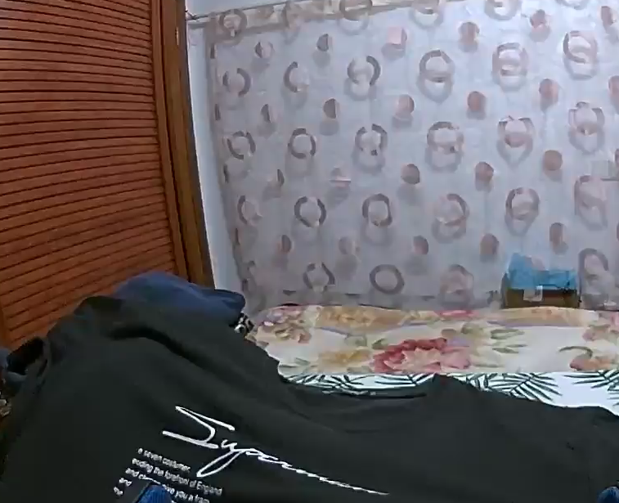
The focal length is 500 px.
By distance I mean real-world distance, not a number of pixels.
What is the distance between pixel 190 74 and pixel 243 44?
285mm

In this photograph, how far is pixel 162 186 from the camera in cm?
144.9

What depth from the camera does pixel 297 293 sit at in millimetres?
2452

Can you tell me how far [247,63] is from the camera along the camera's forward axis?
2328 mm

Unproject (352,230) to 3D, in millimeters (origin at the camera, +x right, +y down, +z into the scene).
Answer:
(193, -97, 2314)

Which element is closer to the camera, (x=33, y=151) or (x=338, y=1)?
(x=33, y=151)

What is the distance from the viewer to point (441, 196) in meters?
2.159

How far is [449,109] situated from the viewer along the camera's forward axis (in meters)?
2.083

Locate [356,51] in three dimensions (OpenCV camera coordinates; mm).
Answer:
(183, -900, 2164)

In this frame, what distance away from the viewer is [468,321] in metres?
1.472

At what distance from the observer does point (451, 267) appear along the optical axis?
2.188 metres

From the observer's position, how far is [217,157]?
2458mm

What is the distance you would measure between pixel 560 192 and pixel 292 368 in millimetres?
1414

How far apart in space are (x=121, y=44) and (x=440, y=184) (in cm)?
142.3

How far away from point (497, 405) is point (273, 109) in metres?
2.092

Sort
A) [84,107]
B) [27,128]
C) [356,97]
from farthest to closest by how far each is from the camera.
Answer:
[356,97] → [84,107] → [27,128]

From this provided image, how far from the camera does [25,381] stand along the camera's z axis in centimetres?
40.1

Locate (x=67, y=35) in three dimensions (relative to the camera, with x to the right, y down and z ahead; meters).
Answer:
(-0.591, -0.538, 1.065)

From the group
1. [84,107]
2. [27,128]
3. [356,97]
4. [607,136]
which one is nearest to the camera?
[27,128]

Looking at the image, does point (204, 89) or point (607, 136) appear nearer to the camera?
point (607, 136)

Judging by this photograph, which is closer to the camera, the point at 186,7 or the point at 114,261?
the point at 114,261

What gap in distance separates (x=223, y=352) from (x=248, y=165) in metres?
2.008

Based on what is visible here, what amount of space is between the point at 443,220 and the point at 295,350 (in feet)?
3.580
